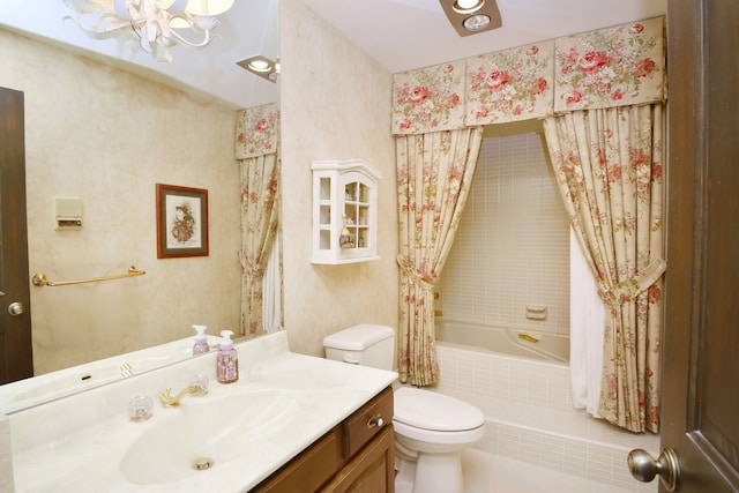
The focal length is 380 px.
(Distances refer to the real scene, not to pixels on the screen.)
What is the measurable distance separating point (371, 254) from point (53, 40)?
149 cm

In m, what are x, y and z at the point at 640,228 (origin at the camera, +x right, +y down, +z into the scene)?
(1.41, -0.10, 1.97)

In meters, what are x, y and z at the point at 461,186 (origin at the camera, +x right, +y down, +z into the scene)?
(0.59, -0.38, 2.42)

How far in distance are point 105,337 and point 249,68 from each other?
3.49 ft

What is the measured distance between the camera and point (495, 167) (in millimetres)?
3287

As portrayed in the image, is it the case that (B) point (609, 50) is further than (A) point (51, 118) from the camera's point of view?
Yes

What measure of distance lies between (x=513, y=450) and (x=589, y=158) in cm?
174

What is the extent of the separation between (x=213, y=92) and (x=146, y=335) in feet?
2.74

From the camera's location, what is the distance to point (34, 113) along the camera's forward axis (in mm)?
885

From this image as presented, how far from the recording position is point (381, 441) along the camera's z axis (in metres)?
1.27

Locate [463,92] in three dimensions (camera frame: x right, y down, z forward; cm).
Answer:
(58, -95, 234)

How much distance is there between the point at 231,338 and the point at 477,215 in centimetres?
253

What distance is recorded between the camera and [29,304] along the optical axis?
89cm

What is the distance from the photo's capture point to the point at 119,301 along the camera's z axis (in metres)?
1.06

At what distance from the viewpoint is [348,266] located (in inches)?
83.5

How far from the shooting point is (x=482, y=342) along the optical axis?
3289 millimetres

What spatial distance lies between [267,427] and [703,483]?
3.26ft

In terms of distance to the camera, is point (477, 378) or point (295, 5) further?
point (477, 378)

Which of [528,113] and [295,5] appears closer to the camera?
[295,5]

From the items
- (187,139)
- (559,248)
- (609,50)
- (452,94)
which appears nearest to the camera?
(187,139)

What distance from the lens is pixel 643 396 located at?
6.48ft

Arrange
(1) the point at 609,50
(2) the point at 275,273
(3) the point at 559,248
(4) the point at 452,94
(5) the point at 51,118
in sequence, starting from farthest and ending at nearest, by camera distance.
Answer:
(3) the point at 559,248
(4) the point at 452,94
(1) the point at 609,50
(2) the point at 275,273
(5) the point at 51,118

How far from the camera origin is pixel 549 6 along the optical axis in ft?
5.91
